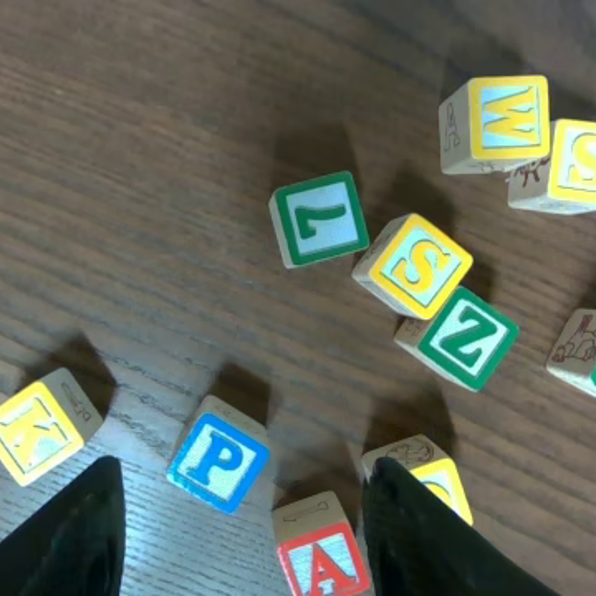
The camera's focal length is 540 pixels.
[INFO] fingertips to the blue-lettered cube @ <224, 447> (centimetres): 10.8
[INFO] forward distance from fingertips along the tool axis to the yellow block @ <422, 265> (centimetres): 11.5
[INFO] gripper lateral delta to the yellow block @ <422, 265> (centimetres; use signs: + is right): +6.8
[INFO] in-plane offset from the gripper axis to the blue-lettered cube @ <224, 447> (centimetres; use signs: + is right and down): (-0.6, +6.6)
